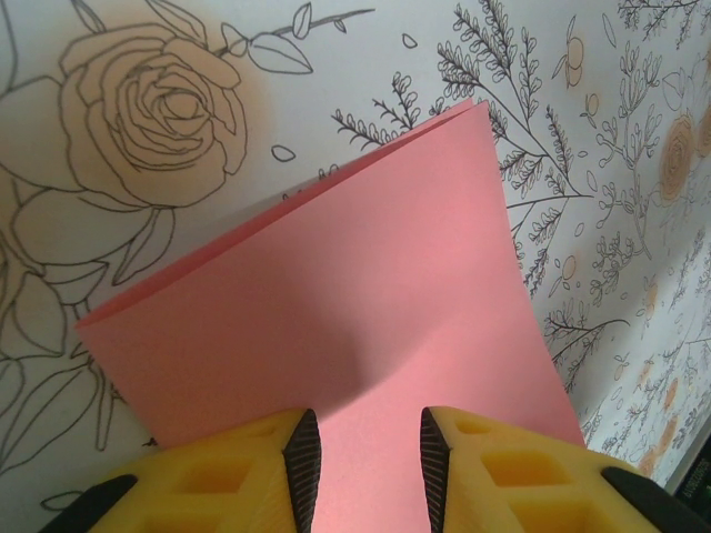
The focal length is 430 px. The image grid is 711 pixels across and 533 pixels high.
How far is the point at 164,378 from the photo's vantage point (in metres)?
0.071

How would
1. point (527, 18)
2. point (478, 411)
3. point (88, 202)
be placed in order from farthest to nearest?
point (478, 411) → point (527, 18) → point (88, 202)

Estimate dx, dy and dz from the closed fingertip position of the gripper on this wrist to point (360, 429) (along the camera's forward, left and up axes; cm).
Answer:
(0.8, 0.2, -0.4)

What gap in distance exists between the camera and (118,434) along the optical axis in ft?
0.228

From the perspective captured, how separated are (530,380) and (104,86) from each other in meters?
0.147

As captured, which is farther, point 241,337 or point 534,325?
point 534,325

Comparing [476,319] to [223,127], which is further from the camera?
[476,319]

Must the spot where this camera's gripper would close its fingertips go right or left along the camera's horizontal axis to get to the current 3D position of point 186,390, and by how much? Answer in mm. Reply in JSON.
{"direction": "left", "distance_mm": 31}

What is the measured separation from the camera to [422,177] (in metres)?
0.099

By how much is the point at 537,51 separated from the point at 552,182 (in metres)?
0.039

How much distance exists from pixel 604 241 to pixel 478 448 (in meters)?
0.130

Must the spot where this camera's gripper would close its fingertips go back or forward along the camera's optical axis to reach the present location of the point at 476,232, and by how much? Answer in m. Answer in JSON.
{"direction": "forward", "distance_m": 0.021}

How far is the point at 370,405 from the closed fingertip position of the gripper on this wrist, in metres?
0.009

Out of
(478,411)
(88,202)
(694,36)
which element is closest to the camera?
(88,202)

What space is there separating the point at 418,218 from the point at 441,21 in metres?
0.043

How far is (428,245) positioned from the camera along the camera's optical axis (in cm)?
10.4

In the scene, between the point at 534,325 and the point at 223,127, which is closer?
the point at 223,127

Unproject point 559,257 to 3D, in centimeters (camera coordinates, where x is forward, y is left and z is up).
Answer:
(14.8, -6.9, 0.3)

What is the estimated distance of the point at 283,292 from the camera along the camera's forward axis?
0.082 meters

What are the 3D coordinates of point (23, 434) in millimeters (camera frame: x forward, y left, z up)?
(62, 48, -24)

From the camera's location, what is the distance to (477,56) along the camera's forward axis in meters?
0.103

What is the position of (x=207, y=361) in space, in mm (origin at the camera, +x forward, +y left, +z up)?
(75, 26, -16)

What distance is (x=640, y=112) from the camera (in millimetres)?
164

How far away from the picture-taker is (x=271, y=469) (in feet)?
0.216

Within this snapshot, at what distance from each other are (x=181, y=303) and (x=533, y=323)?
11.6 centimetres

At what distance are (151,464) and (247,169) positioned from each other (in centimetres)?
5.0

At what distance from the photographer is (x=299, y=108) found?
0.254 ft
